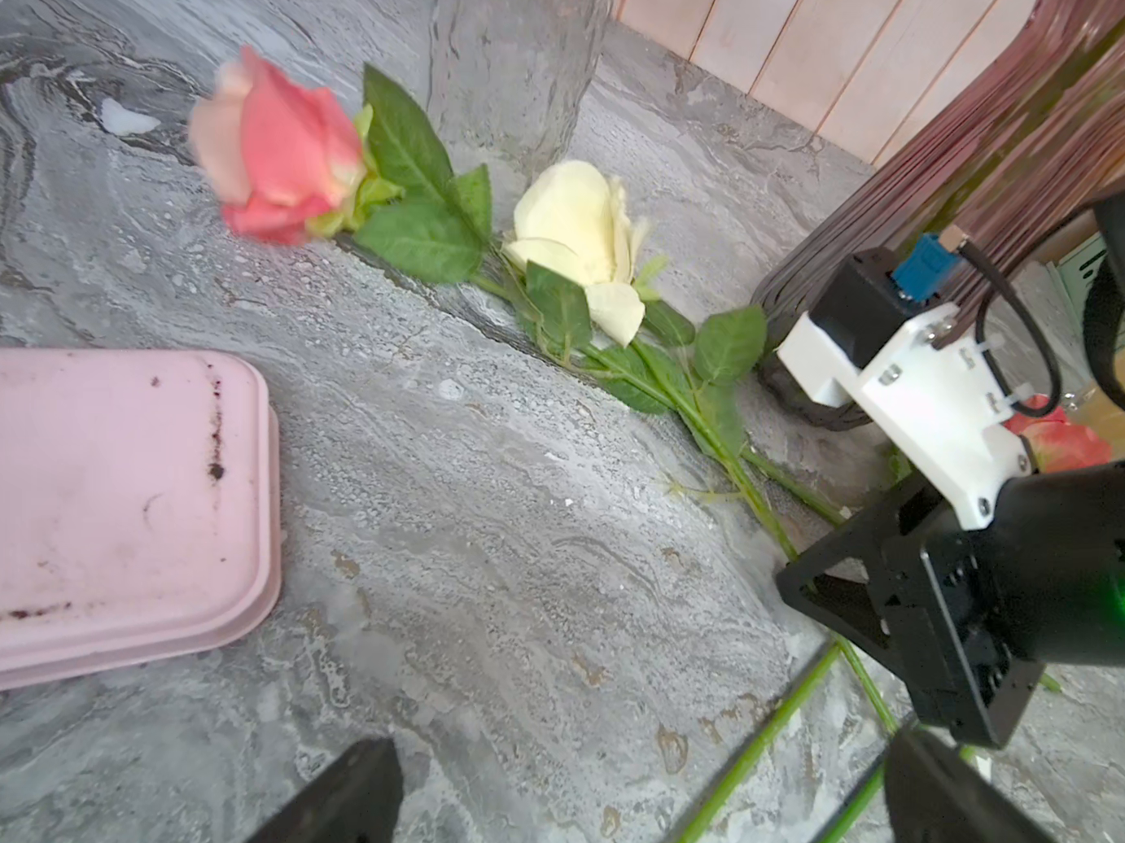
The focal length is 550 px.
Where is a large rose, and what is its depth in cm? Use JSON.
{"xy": [273, 138], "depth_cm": 19.8}
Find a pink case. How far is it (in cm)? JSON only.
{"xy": [78, 521], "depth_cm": 15.0}
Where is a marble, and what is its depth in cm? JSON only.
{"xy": [534, 617], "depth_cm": 21.3}
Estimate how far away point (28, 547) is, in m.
0.144
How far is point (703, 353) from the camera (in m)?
0.283
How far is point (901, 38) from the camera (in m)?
0.483
